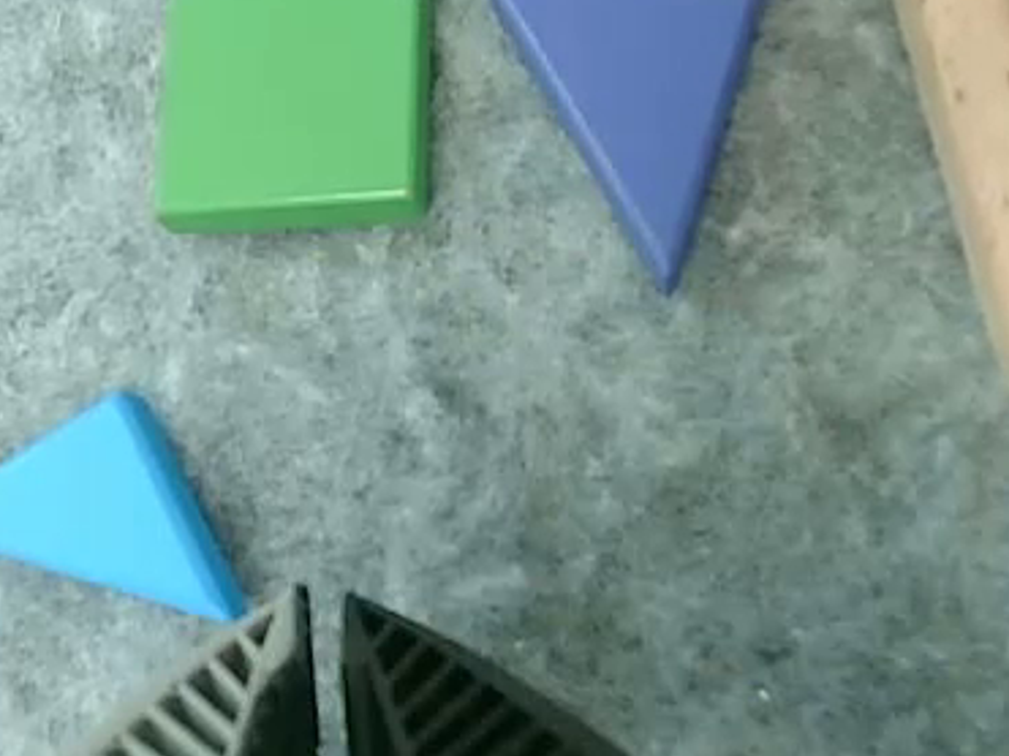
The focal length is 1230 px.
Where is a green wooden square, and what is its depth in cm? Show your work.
Pixel: (295, 91)
Edge pixels: (158, 100), (430, 90)
Size in pixels = sqrt((430 - 158)^2 + (100 - 90)^2) = 272 px
Physical size: about 3.7 cm
Distance from the camera = focal length * physical size / size in pixels = 1230 * 3.7 / 272 = 16.7 cm
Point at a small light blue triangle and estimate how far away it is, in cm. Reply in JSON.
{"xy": [88, 507], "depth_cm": 16.2}
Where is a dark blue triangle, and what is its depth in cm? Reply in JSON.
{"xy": [670, 17], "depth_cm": 15.9}
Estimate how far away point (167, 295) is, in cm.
17.1
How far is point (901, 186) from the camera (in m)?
0.15
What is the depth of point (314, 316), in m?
0.17
